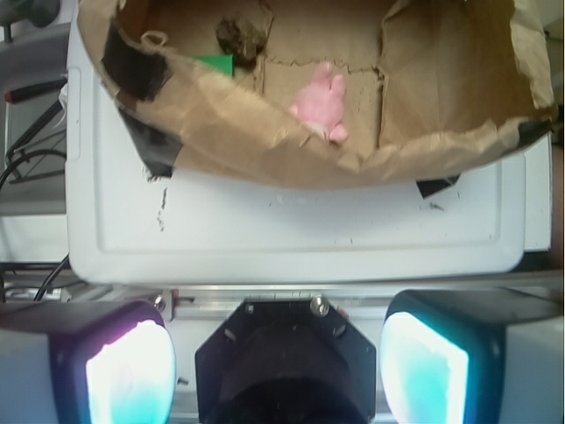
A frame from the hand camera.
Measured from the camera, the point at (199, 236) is 23.9 centimetres away.
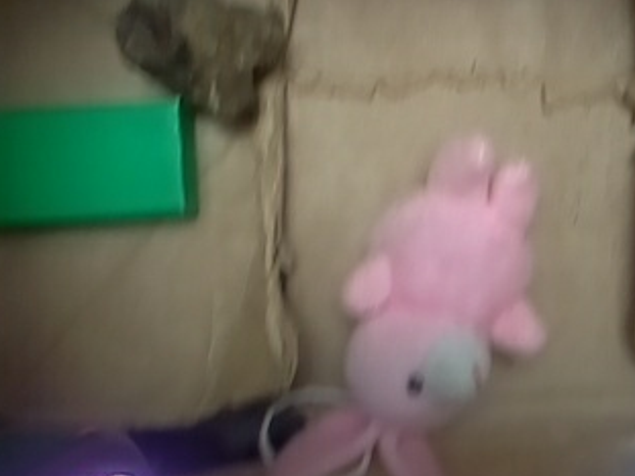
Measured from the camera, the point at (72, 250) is 19.9 centimetres away.
